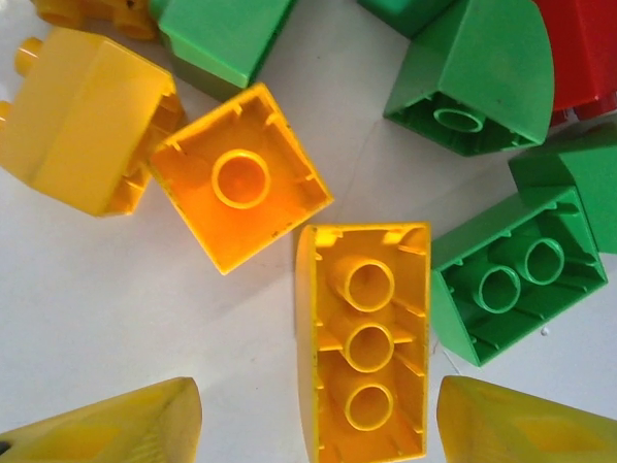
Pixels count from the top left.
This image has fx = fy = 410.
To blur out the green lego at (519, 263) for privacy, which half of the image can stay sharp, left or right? left
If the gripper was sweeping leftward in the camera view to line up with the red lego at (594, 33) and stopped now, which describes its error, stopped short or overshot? overshot
